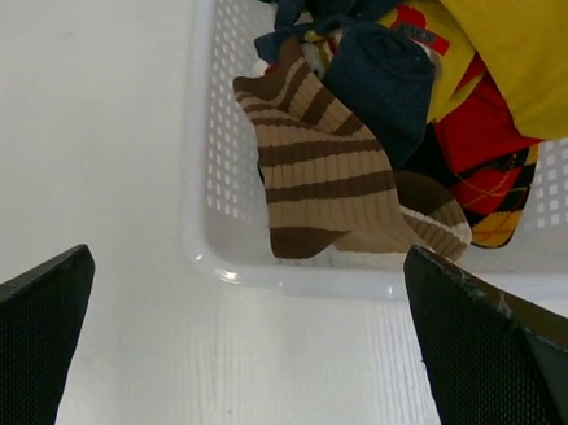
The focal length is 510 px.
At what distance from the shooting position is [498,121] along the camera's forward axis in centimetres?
34.6

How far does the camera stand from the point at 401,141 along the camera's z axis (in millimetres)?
345

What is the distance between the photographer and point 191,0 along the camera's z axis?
0.452 metres

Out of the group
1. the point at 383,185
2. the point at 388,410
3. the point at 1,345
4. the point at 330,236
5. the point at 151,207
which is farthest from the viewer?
the point at 151,207

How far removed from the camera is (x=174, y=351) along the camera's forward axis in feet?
1.285

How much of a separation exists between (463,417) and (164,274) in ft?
1.052

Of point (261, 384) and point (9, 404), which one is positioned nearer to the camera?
point (9, 404)

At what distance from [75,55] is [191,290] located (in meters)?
0.242

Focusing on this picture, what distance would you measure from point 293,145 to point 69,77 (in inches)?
10.71

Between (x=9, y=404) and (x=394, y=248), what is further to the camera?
(x=394, y=248)

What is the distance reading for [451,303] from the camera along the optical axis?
11.8cm

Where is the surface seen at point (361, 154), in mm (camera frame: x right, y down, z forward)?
(42, -32, 281)

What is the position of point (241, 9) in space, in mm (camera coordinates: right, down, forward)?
(-33, -158, 387)

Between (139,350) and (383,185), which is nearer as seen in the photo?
(383,185)

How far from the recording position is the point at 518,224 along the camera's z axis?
1.242 ft

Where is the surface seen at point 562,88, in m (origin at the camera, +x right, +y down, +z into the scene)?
(0.175, -0.078, 0.322)

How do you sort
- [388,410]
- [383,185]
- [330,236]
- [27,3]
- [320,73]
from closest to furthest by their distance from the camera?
[383,185] → [330,236] → [320,73] → [388,410] → [27,3]

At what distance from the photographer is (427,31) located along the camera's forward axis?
0.344m

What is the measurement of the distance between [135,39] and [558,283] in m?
0.382

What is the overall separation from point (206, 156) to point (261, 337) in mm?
151

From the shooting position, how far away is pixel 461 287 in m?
0.113

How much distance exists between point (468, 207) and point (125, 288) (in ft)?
0.871

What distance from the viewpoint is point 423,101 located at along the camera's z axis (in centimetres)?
33.4
